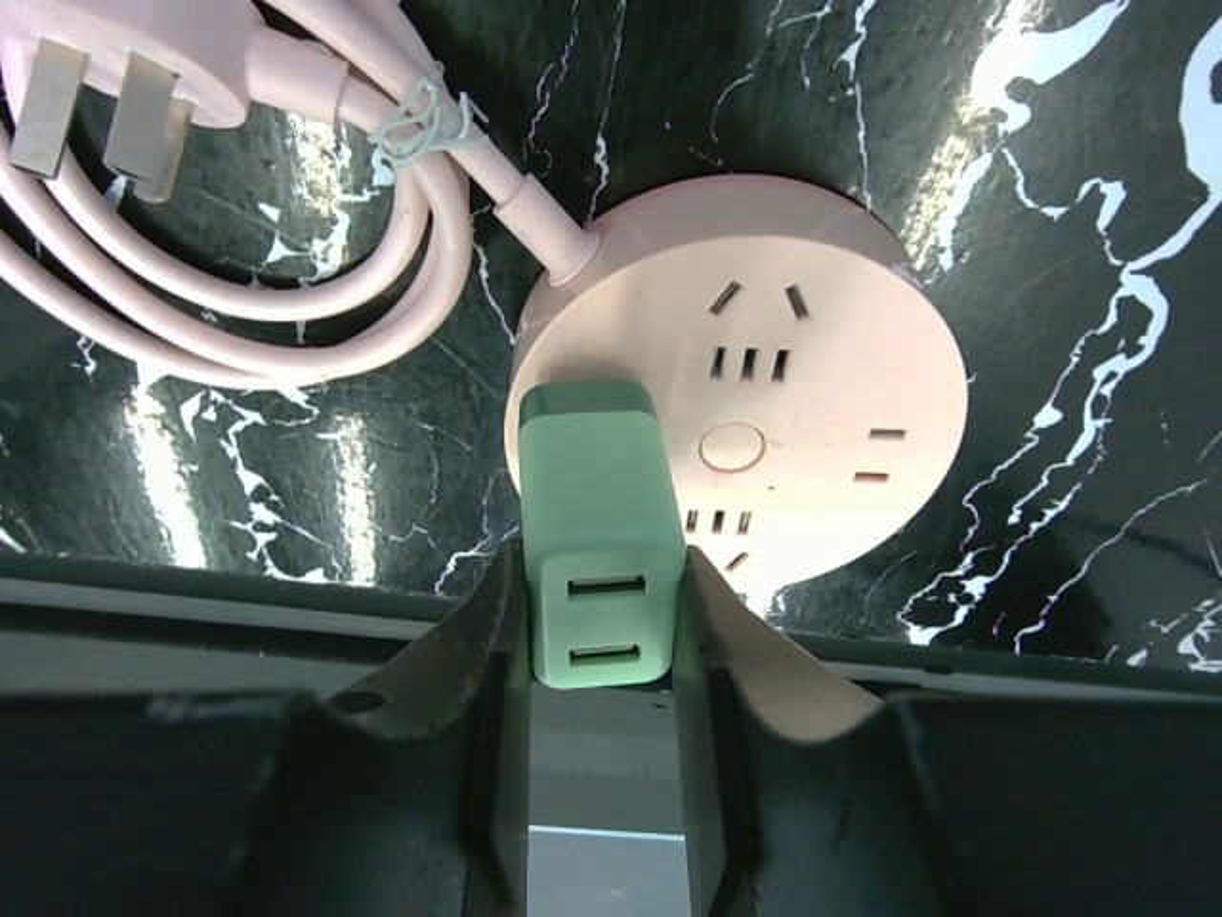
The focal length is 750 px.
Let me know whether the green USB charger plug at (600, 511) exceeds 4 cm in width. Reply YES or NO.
NO
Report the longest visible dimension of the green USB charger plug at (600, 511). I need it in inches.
2.2 in
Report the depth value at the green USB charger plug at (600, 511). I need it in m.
0.121 m
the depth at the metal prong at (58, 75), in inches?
4.5 in
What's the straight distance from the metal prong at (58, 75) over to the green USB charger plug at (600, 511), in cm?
10.8 cm
